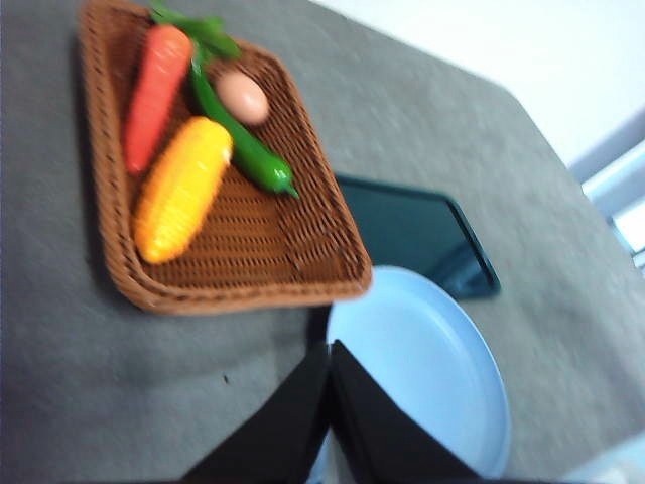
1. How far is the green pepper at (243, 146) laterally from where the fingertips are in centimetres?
7.9 to the left
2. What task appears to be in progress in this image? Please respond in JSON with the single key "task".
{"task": "sorting or moving food-shaped items between containers on a table"}
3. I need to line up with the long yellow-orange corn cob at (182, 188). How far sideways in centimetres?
10.4 to the left
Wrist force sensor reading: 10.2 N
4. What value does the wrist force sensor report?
The wrist force sensor reports 10.2 N.
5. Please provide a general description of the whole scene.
A brown basket holding several colourful food-shaped items, including a yellow corn cob and a pale egg, rests on a grey surface. Beside it are a dark rectangular tray and a light blue plate, both empty. A black gripper extends into view from the bottom of the image.
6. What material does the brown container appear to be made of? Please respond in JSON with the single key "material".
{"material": "woven wicker or a wicker-like material"}
